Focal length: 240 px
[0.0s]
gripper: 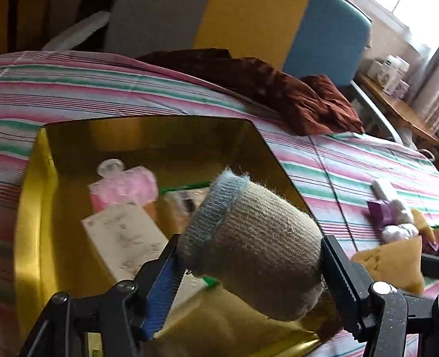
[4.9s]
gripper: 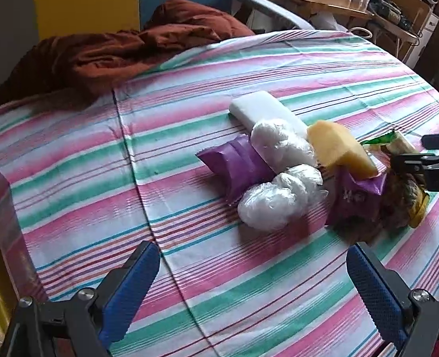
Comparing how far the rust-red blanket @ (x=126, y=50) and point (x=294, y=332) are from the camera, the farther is the rust-red blanket @ (x=126, y=50).
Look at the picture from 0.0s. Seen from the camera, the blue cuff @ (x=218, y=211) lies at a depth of 105 millimetres.
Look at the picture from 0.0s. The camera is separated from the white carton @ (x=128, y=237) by 170 millimetres.
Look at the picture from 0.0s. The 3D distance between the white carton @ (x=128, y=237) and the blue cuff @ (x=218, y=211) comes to 99 millimetres.
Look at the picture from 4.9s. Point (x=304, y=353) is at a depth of 140 millimetres.
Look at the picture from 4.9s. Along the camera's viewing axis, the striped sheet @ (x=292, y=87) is 341 millimetres out.
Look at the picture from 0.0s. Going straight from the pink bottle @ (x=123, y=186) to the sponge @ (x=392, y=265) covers 234 millimetres.
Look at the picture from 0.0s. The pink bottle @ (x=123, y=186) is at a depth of 223 millimetres.
